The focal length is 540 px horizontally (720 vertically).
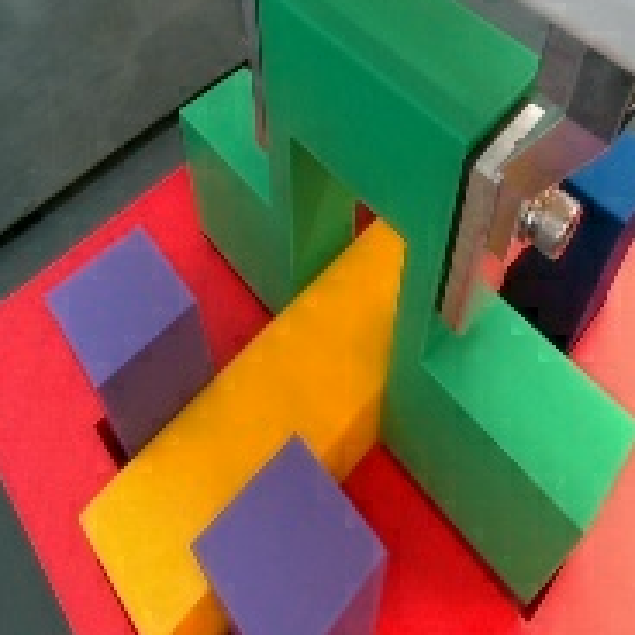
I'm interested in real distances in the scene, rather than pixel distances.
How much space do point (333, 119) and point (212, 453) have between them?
7.7cm

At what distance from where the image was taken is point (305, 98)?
0.137 meters

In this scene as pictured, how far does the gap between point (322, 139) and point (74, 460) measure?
0.119 m

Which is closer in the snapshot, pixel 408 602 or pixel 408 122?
pixel 408 122

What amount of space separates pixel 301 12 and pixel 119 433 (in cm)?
9.7

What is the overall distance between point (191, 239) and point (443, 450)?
0.418ft

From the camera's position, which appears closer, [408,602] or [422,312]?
[422,312]

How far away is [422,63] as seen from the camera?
11.6 cm

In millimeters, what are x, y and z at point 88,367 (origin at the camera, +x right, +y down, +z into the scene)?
(-57, 9, 137)

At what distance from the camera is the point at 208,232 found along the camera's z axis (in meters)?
0.223

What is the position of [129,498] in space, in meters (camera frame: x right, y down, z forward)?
(-0.051, 0.037, 0.149)

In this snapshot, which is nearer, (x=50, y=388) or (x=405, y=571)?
(x=405, y=571)

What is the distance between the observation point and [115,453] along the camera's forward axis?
0.643ft

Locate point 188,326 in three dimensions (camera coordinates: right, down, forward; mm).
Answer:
(-35, 2, 148)

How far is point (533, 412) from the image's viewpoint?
140 millimetres

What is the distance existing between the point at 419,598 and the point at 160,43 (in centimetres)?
29.0

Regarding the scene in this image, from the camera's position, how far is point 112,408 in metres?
0.143

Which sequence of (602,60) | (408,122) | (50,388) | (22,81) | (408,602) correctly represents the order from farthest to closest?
1. (22,81)
2. (50,388)
3. (408,602)
4. (408,122)
5. (602,60)

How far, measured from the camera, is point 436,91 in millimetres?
111

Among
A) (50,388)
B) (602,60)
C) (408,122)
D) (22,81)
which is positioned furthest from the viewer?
(22,81)

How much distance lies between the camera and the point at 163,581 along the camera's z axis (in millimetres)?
139

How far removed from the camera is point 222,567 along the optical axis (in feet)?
0.371
